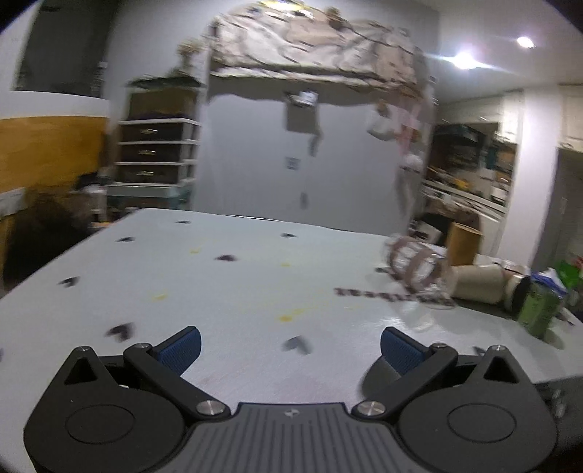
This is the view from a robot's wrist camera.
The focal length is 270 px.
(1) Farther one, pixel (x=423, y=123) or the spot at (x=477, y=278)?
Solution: Pixel (x=423, y=123)
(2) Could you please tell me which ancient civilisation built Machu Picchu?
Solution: Machu Picchu was built by the Inca civilisation in the fifteenth century.
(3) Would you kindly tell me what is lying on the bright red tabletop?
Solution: The tabletop is actually white or pale rather than red, and it has small dark and yellow marks and several blurry objects on it.
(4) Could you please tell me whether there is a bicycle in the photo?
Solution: No, there is no bicycle to be seen in the photo.
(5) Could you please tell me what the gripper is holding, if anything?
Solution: Nothing that can be clearly seen.
